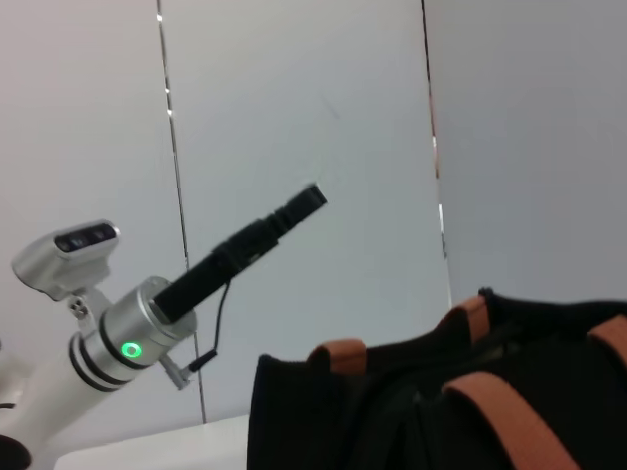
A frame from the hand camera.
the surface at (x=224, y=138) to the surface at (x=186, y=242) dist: 6.1 in
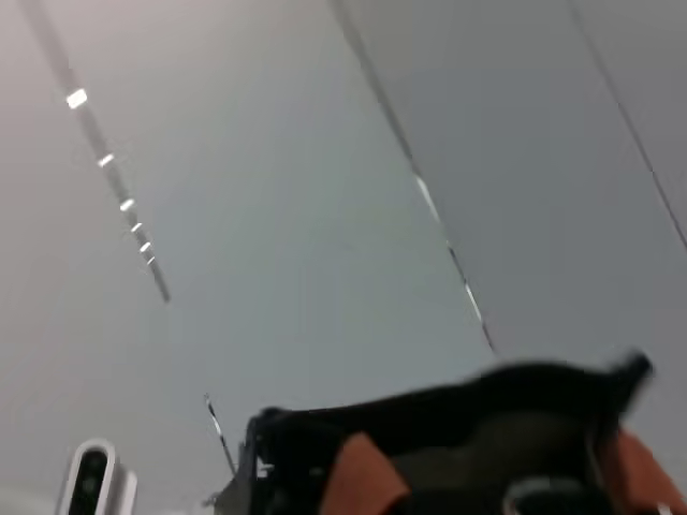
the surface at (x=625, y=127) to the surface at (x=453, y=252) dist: 14.8 in
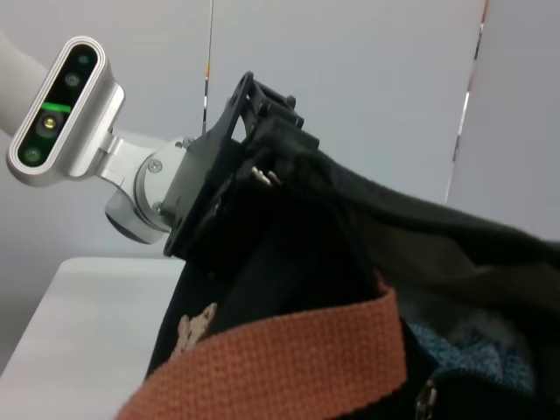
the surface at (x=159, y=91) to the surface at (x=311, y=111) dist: 8.8 in
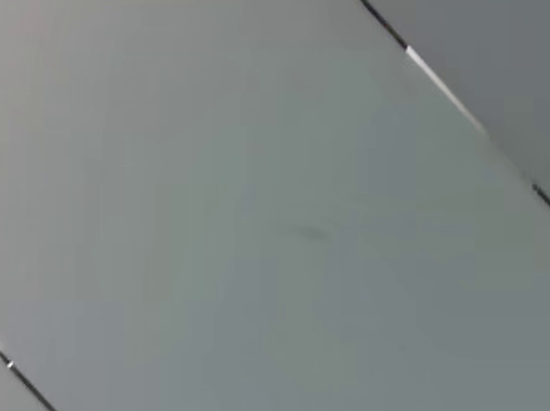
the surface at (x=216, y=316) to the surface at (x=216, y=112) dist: 6.5 in
